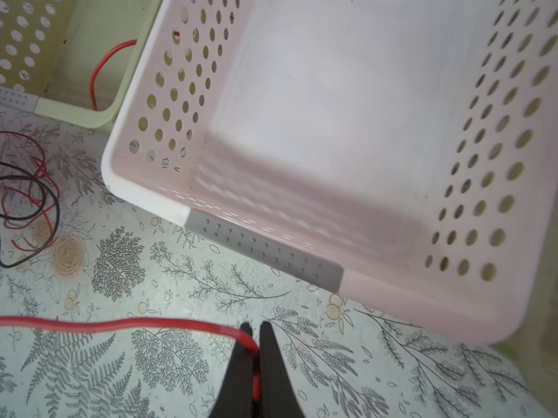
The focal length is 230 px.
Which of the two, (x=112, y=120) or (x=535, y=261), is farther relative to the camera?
(x=112, y=120)

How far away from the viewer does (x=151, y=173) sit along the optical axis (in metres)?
0.159

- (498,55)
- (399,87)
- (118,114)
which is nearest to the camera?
(118,114)

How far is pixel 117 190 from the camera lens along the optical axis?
124 millimetres

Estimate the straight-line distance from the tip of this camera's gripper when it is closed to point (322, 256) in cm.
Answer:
4.3

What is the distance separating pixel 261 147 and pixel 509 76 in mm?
158

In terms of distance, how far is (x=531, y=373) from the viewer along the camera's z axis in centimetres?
16.7

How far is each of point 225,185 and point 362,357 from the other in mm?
163

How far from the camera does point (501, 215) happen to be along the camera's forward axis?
0.117 meters

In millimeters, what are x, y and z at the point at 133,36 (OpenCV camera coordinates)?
(-156, -173, 234)

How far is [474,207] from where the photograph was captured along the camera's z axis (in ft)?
0.447

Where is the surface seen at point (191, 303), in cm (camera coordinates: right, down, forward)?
(-7.6, 7.6, 19.7)

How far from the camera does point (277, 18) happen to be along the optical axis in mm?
216

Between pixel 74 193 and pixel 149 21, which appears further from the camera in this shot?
pixel 74 193

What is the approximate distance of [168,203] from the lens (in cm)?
12.0

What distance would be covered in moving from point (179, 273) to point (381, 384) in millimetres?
173

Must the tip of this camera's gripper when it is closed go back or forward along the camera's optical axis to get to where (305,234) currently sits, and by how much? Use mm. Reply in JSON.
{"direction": "forward", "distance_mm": 97}

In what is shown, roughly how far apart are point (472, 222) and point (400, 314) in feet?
0.223

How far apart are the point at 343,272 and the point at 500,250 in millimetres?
68

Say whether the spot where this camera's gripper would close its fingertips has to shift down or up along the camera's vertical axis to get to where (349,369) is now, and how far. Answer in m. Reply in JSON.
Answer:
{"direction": "down", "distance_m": 0.061}

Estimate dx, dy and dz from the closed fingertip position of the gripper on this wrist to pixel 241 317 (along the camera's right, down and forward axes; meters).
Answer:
(-0.021, 0.035, 0.096)

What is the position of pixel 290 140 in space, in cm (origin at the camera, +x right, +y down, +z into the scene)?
(0.9, -5.5, 20.1)

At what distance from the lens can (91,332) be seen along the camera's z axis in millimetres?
203

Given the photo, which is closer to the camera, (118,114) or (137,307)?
(118,114)

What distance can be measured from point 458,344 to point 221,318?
0.556 feet

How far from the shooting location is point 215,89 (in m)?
0.205

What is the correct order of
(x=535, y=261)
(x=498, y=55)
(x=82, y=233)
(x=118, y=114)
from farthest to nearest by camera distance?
1. (x=82, y=233)
2. (x=498, y=55)
3. (x=118, y=114)
4. (x=535, y=261)
